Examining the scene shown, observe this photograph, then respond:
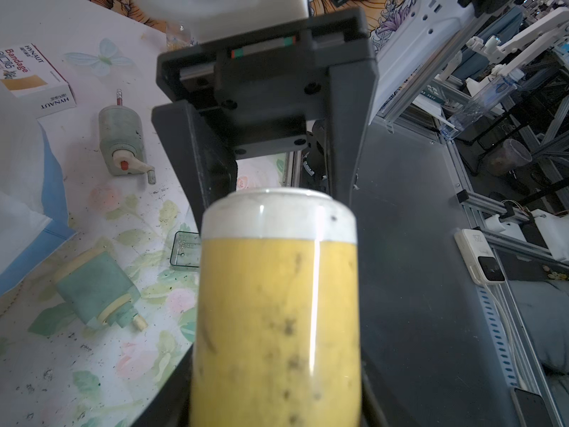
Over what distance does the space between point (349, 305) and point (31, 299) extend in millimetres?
404

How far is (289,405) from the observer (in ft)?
0.18

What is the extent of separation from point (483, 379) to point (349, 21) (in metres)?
0.62

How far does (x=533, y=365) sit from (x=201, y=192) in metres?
0.76

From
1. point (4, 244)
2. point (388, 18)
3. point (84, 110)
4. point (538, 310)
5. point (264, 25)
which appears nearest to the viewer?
point (264, 25)

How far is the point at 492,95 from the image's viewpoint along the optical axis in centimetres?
76.8

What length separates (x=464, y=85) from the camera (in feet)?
3.70

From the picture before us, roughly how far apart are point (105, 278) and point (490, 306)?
2.431ft

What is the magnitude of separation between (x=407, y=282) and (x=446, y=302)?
0.328 ft

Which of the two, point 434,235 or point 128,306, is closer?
point 128,306

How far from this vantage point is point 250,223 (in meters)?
0.06

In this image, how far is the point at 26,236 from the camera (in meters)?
0.20

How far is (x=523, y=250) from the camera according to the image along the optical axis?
0.69 metres

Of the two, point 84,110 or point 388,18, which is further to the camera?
point 388,18

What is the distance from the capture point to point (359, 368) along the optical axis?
0.07m

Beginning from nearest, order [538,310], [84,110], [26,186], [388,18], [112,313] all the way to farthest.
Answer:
[26,186] < [112,313] < [84,110] < [388,18] < [538,310]

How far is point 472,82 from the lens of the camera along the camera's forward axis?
109.5 centimetres

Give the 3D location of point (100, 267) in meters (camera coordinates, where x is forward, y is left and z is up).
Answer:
(0.260, 0.204, -0.056)

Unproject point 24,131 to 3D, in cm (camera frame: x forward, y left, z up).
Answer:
(22.6, 25.7, 7.6)

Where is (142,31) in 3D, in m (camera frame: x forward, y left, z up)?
(0.559, 0.345, 0.413)

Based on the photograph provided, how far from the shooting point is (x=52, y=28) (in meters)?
0.47

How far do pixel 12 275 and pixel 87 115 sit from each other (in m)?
0.32

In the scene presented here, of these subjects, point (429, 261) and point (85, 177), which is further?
point (429, 261)
